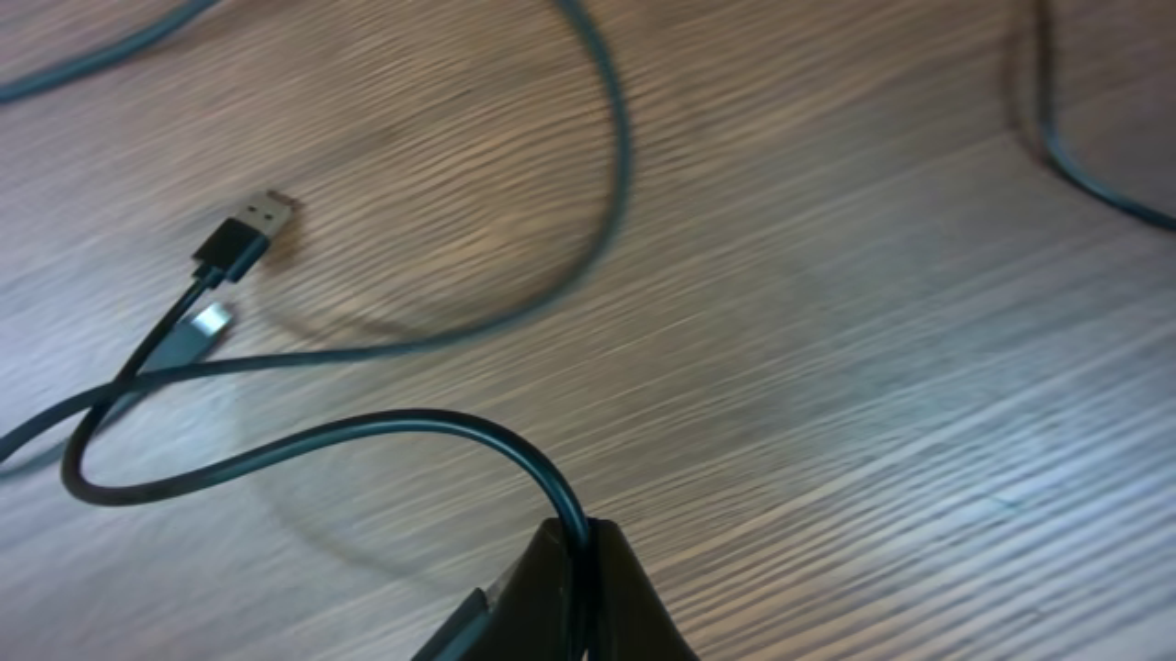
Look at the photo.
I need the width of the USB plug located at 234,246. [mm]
16 mm
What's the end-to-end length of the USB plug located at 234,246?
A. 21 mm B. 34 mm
B
